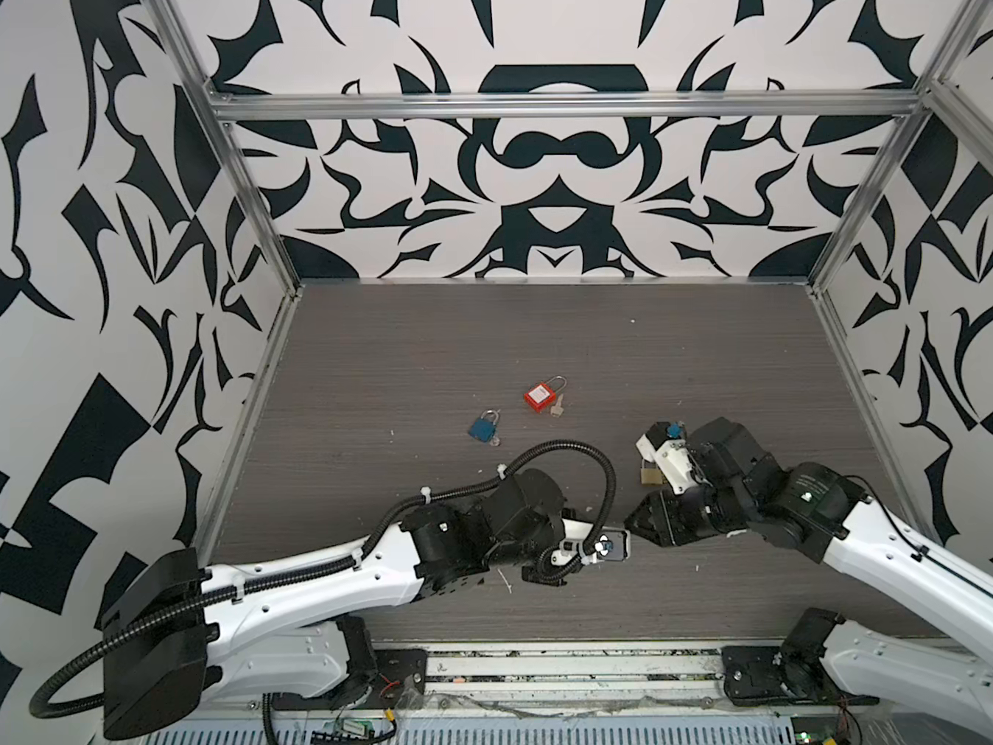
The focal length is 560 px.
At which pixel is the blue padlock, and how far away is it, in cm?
(483, 428), 99.8 cm
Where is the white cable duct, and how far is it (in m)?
(764, 735), 0.721 m
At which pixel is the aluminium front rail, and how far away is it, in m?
(459, 677), 0.763 m
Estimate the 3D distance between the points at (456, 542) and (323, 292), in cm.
84.5
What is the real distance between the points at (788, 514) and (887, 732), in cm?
44.1
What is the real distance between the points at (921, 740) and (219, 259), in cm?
128.8
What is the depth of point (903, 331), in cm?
101.6
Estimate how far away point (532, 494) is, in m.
0.573
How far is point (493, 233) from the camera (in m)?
1.197
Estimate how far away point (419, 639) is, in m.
0.790
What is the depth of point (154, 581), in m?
0.433
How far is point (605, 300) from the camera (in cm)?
124.5
